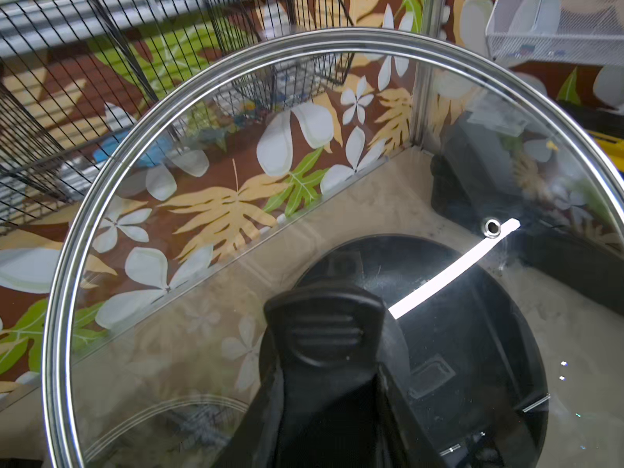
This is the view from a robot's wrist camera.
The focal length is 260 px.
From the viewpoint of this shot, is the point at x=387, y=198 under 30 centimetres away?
nope
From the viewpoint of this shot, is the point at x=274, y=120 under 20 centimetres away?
nope
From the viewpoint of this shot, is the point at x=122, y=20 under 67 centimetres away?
yep
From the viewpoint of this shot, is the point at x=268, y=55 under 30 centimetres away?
yep
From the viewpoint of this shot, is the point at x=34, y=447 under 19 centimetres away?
nope
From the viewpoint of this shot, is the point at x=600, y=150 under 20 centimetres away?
yep
